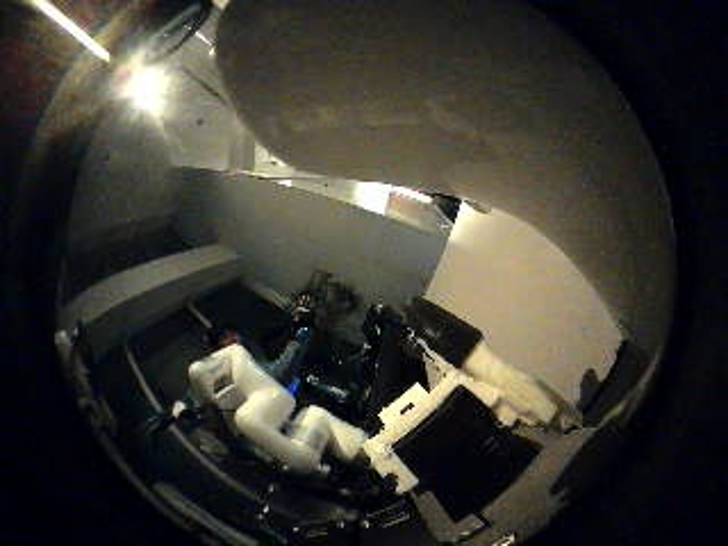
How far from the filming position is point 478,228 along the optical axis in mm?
569

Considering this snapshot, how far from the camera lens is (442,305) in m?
0.648

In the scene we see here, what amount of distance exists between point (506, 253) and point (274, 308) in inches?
116.64

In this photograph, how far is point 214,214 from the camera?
2.381 m

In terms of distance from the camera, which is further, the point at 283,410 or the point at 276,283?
the point at 276,283

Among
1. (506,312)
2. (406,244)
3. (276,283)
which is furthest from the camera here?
(276,283)

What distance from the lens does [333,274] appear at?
88.47 inches

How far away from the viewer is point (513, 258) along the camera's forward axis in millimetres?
309

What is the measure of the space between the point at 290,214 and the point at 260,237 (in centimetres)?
69.3

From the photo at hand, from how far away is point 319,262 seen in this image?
222.8cm

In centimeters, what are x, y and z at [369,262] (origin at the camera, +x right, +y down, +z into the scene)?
(9.9, -8.3, 204.2)

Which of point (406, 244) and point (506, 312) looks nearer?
point (506, 312)

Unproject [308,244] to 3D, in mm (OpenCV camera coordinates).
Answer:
(-686, -325, 2149)

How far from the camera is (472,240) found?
0.606m

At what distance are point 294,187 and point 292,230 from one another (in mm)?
554

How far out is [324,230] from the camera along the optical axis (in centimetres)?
201.3

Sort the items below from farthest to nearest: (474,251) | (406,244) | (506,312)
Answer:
(406,244) > (474,251) > (506,312)

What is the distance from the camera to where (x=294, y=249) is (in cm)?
223.6

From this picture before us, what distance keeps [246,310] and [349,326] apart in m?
1.633

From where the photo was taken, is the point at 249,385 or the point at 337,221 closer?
the point at 249,385

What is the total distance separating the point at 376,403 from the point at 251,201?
2677 millimetres

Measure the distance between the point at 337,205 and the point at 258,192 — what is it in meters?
1.201

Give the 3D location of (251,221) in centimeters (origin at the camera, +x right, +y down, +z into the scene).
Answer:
(-163.2, -71.2, 222.6)
